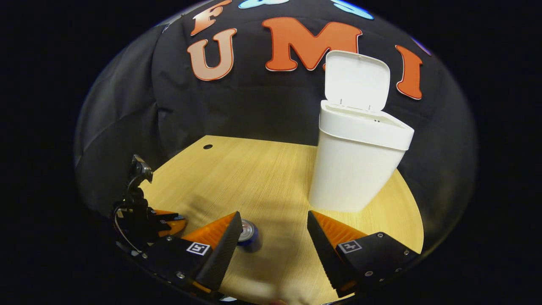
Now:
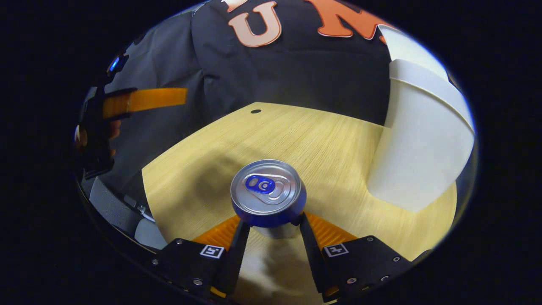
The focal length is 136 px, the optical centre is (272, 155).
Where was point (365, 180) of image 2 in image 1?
[306, 197]
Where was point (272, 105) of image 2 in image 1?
[221, 139]
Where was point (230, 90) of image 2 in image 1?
[182, 123]
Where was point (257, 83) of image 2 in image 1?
[207, 117]
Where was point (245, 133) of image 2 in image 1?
[204, 170]
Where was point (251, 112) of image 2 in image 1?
[204, 147]
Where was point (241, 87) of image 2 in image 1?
[192, 120]
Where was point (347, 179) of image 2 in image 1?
[292, 199]
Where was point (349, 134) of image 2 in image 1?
[290, 161]
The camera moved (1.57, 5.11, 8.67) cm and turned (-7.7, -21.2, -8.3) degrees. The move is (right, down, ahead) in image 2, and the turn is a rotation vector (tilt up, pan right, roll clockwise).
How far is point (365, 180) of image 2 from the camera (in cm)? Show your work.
Match in image 1: (306, 197)
Lens distortion: too large to triangulate
Depth by eye ~ 21.6 cm
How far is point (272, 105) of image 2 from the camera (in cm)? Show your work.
Match in image 1: (221, 139)
Lens distortion: too large to triangulate
Depth by eye ~ 56.1 cm
